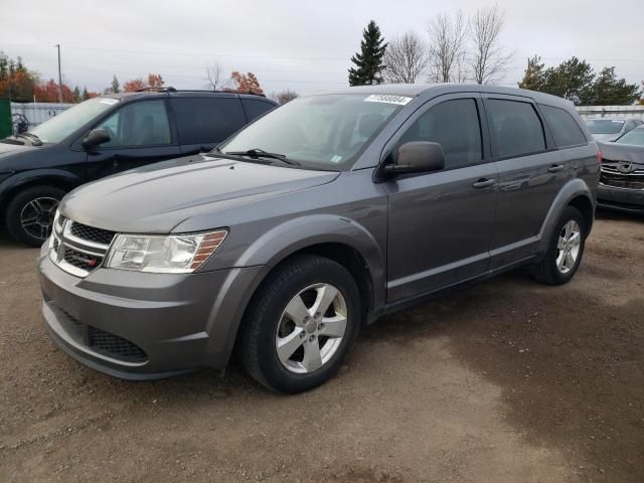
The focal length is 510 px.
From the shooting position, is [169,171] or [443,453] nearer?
[443,453]

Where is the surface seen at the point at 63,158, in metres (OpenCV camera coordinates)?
(-2.88, -0.93, 5.70)

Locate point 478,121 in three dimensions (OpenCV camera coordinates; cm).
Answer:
(115, -89, 376)

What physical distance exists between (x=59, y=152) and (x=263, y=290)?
427cm

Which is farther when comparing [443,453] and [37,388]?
[37,388]

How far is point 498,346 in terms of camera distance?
3551 millimetres

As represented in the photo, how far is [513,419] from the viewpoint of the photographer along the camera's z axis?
270cm

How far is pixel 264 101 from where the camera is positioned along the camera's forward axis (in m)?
7.27

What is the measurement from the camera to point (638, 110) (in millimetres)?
22828

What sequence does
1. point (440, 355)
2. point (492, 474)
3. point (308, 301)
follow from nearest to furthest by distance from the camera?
point (492, 474) < point (308, 301) < point (440, 355)

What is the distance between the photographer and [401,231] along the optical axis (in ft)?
10.3

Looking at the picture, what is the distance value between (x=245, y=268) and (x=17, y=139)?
514cm

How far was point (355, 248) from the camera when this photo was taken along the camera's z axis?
9.57 ft

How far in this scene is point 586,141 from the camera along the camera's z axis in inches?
192

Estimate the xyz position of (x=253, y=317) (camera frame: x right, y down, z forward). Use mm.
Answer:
(-347, 382, 2568)

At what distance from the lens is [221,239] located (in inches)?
95.0

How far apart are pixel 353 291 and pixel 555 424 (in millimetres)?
1266

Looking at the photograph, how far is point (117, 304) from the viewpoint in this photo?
7.70 ft

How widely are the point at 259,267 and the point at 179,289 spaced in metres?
0.39

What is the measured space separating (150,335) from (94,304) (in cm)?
32

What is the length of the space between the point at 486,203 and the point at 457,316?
0.95 meters

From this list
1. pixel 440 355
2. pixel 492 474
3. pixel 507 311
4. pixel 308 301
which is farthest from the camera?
pixel 507 311
